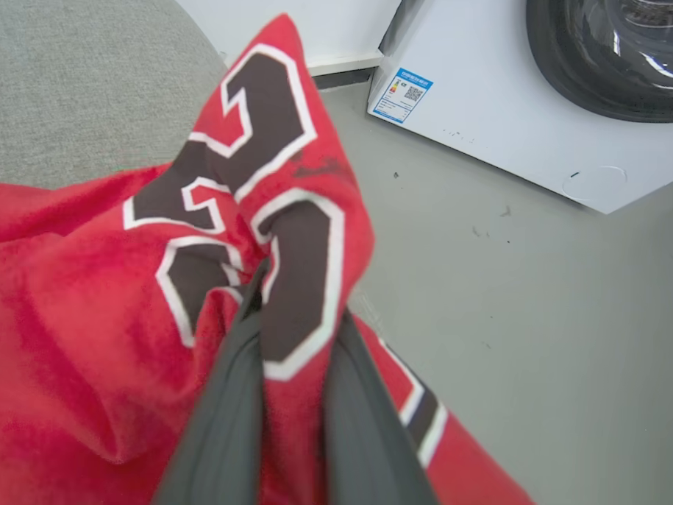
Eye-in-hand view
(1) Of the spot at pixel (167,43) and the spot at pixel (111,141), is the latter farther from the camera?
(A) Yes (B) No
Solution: B
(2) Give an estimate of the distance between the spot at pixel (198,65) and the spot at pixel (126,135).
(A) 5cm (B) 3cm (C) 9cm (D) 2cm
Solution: C
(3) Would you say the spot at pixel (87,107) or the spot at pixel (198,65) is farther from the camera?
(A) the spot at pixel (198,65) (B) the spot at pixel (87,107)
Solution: A
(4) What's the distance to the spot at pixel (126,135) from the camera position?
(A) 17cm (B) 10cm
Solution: A
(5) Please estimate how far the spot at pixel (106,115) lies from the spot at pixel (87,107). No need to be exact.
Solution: 1cm
